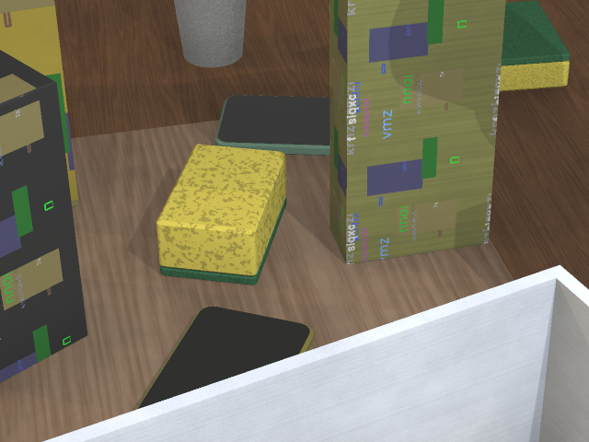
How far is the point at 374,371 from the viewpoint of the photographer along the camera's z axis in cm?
64.5

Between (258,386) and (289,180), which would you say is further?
(289,180)

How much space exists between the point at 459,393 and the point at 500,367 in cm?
2.3

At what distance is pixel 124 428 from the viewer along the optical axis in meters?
0.591

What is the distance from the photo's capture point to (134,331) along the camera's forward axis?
83.6 cm

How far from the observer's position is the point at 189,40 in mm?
1100

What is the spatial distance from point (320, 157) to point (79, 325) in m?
0.244

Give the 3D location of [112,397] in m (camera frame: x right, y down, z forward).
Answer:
(-0.100, 0.097, 0.788)

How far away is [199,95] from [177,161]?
97mm

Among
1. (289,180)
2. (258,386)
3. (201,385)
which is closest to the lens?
(258,386)

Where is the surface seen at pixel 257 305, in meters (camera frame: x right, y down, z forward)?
(-0.022, 0.050, 0.855)

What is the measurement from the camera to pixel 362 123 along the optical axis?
0.832 m

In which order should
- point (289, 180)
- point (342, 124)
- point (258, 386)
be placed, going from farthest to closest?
point (289, 180) > point (342, 124) > point (258, 386)

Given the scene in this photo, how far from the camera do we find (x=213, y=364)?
0.797 metres

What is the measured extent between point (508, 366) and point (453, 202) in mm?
208

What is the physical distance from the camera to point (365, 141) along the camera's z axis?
0.840m

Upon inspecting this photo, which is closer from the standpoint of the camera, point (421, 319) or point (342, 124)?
point (421, 319)

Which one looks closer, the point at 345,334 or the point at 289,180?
the point at 345,334

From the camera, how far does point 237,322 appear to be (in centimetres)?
82.8

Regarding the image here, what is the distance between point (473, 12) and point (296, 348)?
214 millimetres

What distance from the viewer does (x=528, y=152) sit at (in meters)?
0.997

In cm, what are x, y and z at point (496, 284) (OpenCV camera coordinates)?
(12.2, 3.9, 86.8)

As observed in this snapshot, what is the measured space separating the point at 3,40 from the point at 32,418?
23.7cm
